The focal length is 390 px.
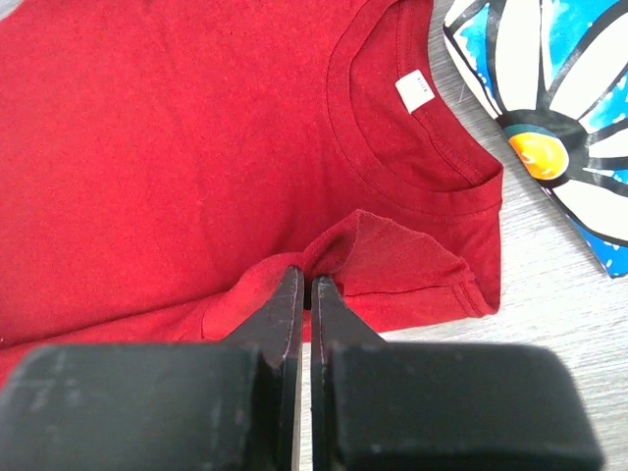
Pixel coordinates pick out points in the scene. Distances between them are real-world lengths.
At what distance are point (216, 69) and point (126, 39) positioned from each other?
3.74 inches

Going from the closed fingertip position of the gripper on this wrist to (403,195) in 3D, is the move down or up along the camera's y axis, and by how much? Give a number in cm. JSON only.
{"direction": "up", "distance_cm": 4.8}

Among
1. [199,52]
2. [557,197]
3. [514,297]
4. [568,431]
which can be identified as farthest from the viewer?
[199,52]

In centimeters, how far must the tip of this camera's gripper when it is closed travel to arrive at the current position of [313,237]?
16.9

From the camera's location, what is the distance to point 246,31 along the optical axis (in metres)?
0.319

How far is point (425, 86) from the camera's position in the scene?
0.287m

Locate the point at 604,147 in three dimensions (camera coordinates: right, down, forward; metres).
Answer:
(0.174, -0.053, 0.229)

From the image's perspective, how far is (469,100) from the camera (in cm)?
28.9

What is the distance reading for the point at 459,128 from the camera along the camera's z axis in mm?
287

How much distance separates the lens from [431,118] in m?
0.289

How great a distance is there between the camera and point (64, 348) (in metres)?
0.034

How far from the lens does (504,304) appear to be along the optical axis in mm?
292

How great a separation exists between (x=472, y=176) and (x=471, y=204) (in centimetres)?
2.1

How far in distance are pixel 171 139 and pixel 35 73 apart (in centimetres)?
16.1

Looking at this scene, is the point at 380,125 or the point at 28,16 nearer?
the point at 380,125

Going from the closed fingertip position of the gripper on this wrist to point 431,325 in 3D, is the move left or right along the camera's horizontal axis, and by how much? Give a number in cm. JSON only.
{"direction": "right", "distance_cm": 8.6}

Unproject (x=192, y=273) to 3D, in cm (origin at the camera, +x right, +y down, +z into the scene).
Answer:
(-10.9, 3.4, 34.1)

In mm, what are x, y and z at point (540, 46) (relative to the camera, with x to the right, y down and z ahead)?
(133, -112, 225)

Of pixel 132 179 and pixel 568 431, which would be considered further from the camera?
pixel 132 179

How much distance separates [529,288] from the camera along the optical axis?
11.32 inches

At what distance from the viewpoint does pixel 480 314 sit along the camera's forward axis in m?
0.275

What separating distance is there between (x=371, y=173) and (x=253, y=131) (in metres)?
0.105

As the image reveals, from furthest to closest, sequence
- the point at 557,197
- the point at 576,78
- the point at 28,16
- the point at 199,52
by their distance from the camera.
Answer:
1. the point at 28,16
2. the point at 199,52
3. the point at 557,197
4. the point at 576,78

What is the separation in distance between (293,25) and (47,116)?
9.98 inches

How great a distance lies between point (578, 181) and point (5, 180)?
497 mm

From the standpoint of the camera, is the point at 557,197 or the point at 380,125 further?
the point at 380,125

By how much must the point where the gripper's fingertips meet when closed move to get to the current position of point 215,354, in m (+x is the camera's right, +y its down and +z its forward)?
(-0.006, -0.007, -0.115)
